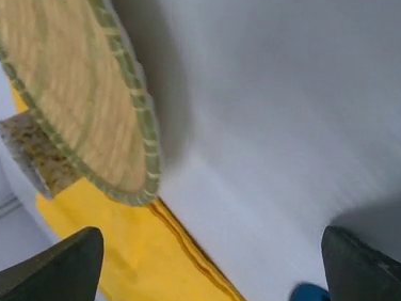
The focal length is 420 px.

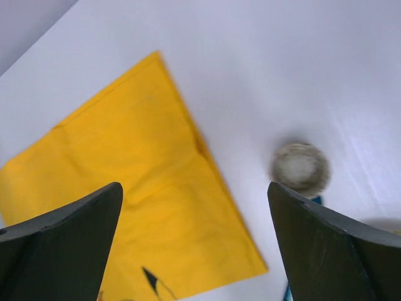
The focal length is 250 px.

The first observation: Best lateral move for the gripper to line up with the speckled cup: left.
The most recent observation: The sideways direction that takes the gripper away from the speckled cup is left.
